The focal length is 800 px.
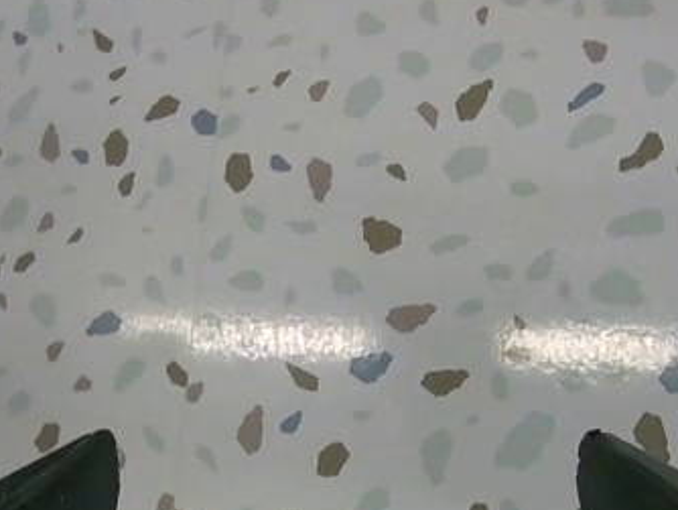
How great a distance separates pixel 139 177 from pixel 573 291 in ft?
0.698

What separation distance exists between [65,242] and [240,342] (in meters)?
0.112

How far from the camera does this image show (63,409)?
37.7 centimetres

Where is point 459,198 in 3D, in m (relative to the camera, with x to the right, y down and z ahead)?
(0.050, -0.023, 0.338)

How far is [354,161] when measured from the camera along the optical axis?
1.179 ft

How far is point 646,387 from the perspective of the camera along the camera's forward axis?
0.293 metres

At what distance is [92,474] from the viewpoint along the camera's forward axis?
0.433 ft

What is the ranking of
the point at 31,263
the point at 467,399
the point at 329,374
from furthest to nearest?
the point at 31,263
the point at 329,374
the point at 467,399

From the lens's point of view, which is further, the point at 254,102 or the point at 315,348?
the point at 254,102

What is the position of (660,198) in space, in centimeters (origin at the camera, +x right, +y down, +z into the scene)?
(12.4, -2.2, 31.0)

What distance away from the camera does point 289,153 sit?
371mm

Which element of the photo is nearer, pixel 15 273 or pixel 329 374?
pixel 329 374

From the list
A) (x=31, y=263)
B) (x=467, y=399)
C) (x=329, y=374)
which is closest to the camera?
(x=467, y=399)

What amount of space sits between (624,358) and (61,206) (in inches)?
10.91

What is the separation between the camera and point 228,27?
15.79 inches

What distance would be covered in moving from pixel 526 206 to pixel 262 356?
0.422 ft

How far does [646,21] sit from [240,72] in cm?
18.1

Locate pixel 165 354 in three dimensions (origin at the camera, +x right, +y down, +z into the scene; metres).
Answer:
(-0.080, 0.046, 0.366)

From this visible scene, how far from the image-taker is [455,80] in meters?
0.353

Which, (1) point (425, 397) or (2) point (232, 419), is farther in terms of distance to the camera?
(2) point (232, 419)

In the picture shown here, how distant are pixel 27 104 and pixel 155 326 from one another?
148 mm

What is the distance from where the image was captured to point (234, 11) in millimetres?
402

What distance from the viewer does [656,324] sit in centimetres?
29.8
